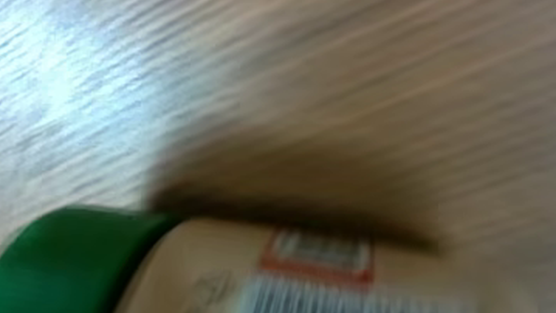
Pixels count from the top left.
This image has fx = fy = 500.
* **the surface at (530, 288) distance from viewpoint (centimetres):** 10
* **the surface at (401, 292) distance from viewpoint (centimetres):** 7
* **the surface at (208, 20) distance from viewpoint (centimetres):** 10
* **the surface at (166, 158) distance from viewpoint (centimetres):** 11
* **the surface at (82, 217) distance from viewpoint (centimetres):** 9
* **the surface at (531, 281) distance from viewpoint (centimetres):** 10
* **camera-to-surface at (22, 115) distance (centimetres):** 11
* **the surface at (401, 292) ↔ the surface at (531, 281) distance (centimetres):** 4
